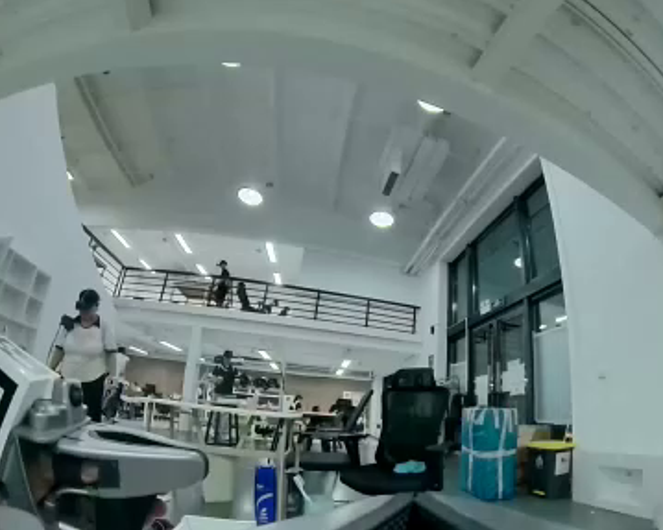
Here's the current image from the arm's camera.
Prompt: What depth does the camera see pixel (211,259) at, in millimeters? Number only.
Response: 7755

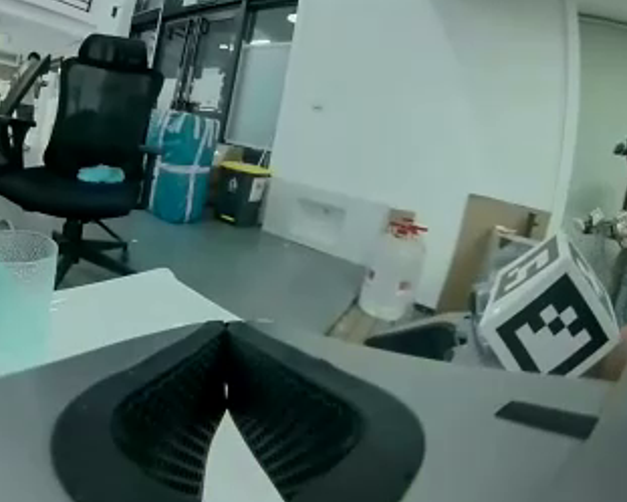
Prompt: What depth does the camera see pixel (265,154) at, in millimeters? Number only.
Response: 2931

